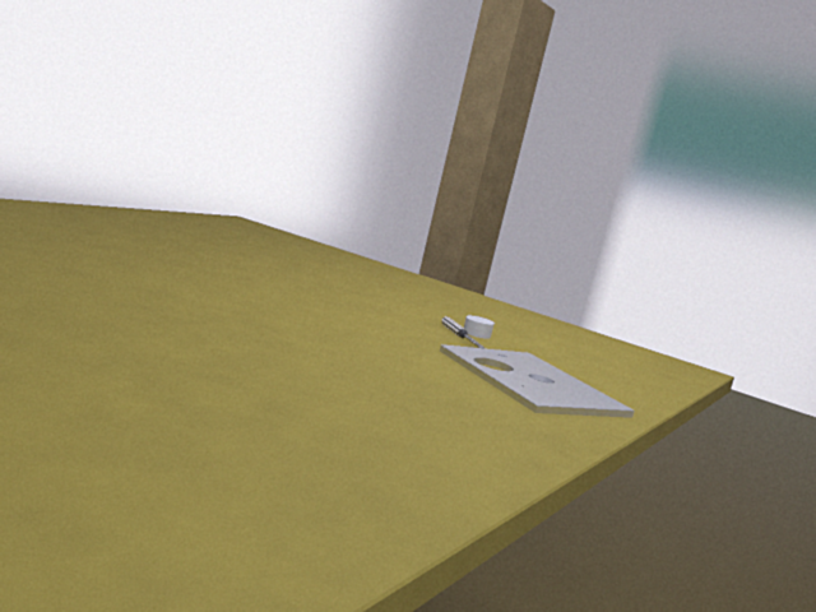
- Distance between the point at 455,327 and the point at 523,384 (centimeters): 25
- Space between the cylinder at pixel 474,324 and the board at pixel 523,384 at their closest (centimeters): 9
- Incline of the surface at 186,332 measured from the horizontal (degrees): 0
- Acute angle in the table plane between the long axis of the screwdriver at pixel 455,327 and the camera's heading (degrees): 22
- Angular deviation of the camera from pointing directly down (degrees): 79
